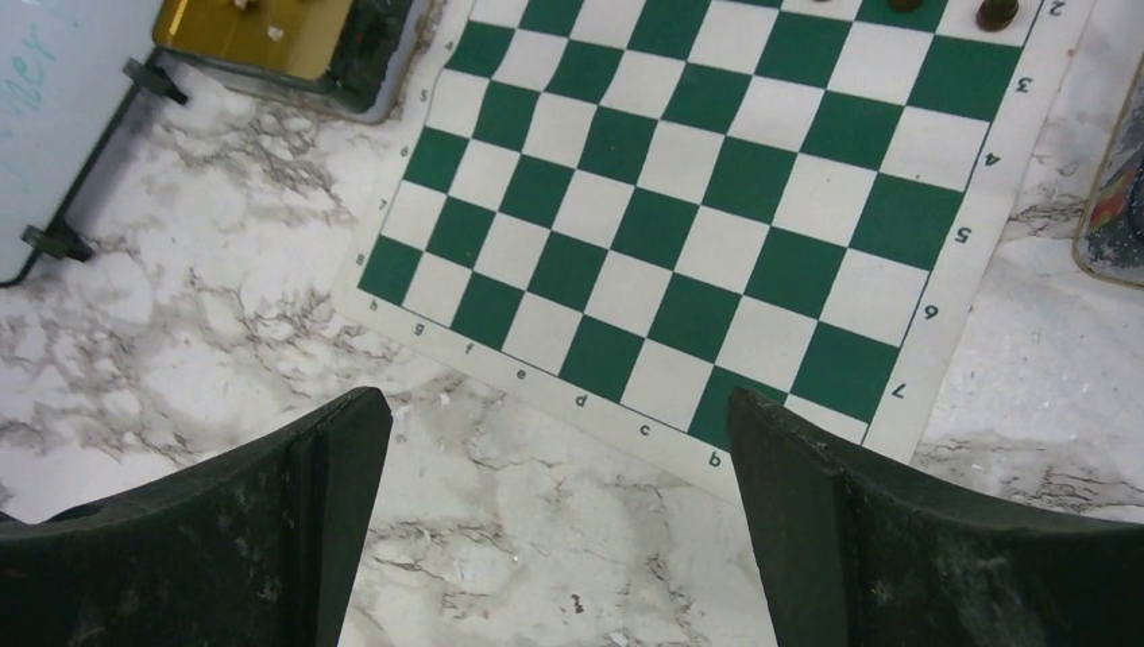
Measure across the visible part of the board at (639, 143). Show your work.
Actual span ≈ 33.4 cm
Edge pixels: (425, 58), (979, 279)
Span in pixels = √((979 - 425)² + (279 - 58)²) = 596 px
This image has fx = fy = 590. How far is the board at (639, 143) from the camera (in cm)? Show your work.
Depth = focal length × actual span / span in pixels = 590 × 33.4 / 596 = 33.1 cm
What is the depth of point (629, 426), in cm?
30.0
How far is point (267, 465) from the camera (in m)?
0.094
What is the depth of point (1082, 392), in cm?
23.8
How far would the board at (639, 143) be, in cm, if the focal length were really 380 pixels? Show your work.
Depth = focal length × actual span / span in pixels = 380 × 33.4 / 596 = 21.3 cm
